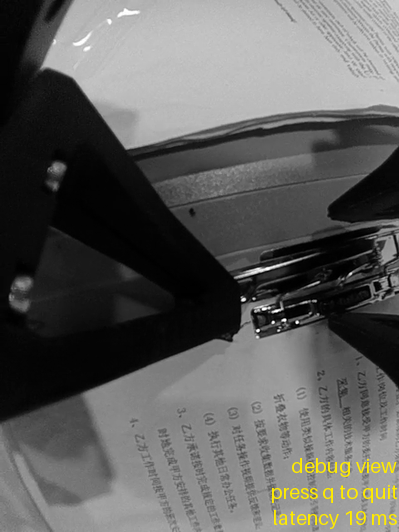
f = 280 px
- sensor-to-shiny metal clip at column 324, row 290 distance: 10 centimetres
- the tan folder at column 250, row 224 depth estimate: 10 centimetres
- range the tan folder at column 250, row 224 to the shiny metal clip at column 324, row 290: 4 centimetres
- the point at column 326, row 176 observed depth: 10 centimetres
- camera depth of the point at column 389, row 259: 10 centimetres
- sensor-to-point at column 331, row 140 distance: 10 centimetres
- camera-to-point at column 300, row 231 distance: 10 centimetres
